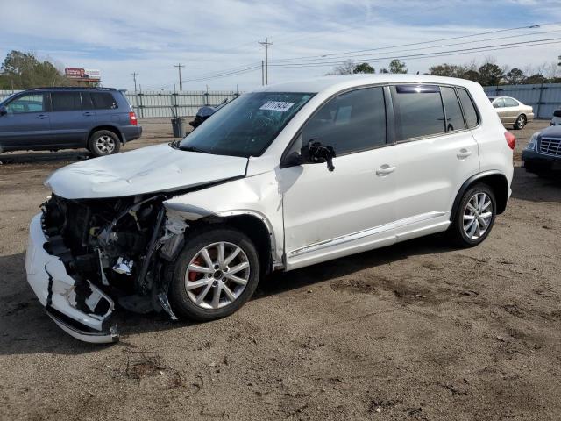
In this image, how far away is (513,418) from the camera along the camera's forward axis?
2.68 m

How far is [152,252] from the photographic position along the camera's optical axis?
11.5ft

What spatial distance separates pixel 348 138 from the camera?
14.1ft

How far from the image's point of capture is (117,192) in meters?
3.41

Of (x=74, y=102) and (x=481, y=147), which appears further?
(x=74, y=102)

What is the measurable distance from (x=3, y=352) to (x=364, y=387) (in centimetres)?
245

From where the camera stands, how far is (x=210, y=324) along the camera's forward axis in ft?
12.3

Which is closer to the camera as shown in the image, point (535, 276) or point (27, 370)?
point (27, 370)

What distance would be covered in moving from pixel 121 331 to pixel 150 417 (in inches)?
42.4

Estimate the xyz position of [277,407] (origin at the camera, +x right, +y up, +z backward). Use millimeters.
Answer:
(-17, -1121, -2779)

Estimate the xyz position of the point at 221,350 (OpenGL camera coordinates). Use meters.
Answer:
(-0.41, -0.97, -3.39)

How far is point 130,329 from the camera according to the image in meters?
3.67

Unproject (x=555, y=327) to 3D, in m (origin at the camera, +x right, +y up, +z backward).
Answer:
(2.08, -0.89, -3.70)

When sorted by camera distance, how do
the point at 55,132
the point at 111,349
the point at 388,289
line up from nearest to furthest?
the point at 111,349
the point at 388,289
the point at 55,132

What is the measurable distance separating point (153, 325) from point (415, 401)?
1.98 meters

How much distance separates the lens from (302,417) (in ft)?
8.80

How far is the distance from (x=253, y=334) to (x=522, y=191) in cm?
696

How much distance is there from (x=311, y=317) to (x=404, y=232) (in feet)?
4.60

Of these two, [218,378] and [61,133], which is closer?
[218,378]

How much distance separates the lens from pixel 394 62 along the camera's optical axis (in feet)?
194

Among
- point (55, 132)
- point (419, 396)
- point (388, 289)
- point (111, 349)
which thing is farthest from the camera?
point (55, 132)

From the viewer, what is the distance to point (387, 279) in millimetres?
4641

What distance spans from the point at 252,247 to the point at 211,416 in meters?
1.39
